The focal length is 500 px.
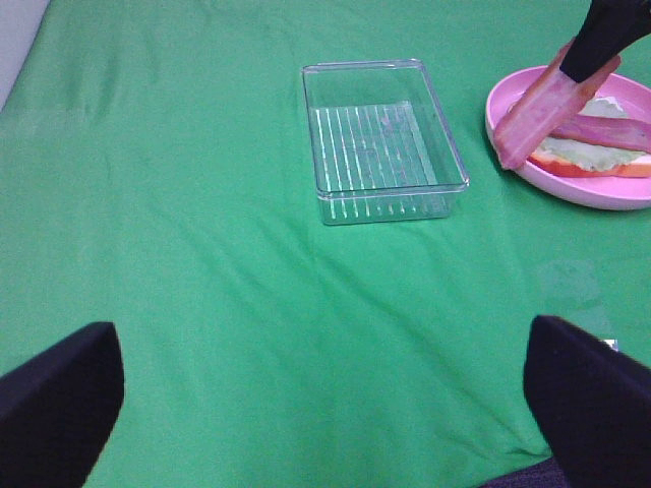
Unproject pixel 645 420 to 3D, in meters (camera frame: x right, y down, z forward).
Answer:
(0.052, 0.032, 0.081)

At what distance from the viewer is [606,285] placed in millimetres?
426

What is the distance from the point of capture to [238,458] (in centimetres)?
33.3

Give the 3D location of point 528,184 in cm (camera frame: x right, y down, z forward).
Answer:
(20.2, -3.7, 49.9)

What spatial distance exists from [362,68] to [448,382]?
0.336 meters

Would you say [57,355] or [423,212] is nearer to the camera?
[57,355]

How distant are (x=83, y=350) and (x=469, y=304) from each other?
35.4 cm

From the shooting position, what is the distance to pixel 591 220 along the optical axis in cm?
47.2

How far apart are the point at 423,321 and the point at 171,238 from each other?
0.229 meters

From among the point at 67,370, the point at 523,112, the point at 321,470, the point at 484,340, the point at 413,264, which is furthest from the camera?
the point at 523,112

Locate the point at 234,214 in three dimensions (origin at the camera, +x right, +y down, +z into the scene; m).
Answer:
(-0.083, -0.007, 0.466)

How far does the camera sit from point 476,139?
0.540m

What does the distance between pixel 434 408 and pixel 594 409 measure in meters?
0.280

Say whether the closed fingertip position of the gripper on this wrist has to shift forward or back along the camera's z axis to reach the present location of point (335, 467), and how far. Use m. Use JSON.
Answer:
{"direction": "forward", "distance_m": 0.210}

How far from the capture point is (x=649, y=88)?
0.550 m

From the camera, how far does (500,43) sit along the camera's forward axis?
0.663 metres

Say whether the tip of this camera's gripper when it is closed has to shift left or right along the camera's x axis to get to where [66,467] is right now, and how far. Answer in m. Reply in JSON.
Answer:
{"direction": "left", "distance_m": 0.049}

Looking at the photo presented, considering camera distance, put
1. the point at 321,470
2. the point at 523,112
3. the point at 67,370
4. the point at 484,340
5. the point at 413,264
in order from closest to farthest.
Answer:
the point at 67,370 → the point at 321,470 → the point at 484,340 → the point at 413,264 → the point at 523,112

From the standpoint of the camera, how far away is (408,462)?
334mm

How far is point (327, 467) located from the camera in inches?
13.03

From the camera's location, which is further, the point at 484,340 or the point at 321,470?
the point at 484,340

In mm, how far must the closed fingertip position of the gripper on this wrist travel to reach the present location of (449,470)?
262

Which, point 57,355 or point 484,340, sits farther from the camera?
point 484,340

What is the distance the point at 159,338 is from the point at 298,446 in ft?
0.439

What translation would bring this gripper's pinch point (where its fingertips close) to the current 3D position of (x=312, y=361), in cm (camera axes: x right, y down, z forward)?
(-0.8, 7.3, 25.6)

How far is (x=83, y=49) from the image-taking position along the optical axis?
0.627 m

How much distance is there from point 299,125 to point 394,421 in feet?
1.062
